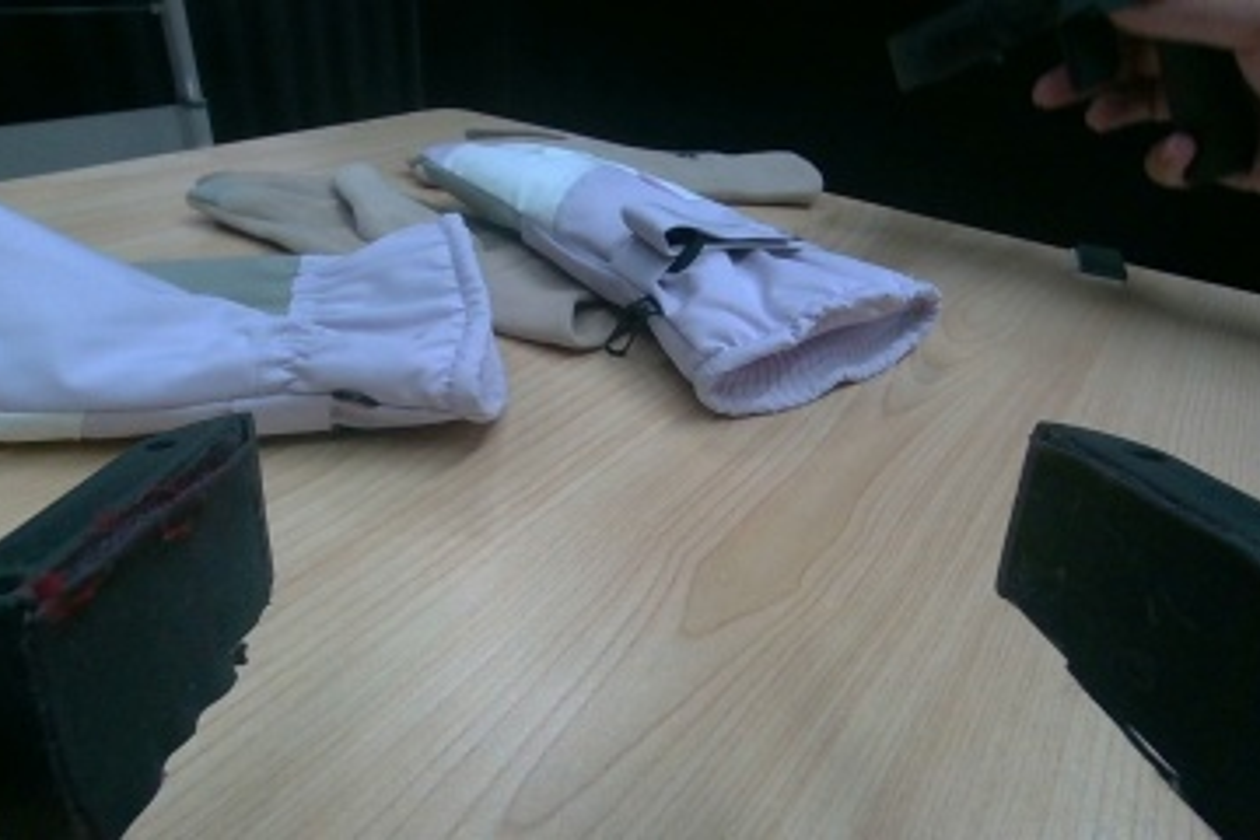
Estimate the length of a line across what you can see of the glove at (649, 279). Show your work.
Physical span ≈ 18.5 cm
Edges: (476, 212), (880, 370)
Apparent span = √((880 - 476)² + (370 - 212)²) = 434 px
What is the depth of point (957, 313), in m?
0.329
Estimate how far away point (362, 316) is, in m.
0.224
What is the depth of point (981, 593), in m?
0.186
